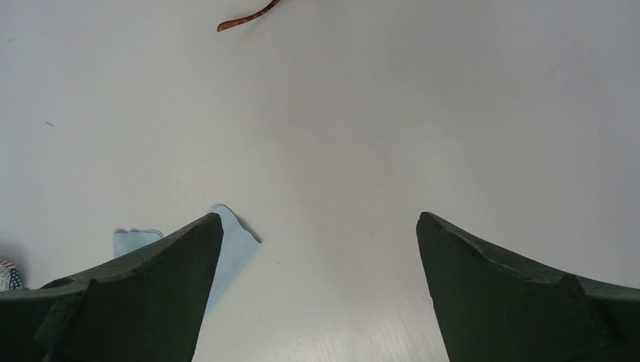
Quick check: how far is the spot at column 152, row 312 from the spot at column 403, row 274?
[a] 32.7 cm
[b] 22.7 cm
b
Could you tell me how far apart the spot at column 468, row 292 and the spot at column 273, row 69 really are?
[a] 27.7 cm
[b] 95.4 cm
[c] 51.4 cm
a
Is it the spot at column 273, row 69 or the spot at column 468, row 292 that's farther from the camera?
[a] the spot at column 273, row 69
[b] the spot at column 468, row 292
a
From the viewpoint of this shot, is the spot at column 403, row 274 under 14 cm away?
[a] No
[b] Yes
a
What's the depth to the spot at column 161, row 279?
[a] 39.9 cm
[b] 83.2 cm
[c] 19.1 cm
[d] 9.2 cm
d
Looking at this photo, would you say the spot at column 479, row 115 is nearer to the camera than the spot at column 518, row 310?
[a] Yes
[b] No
b
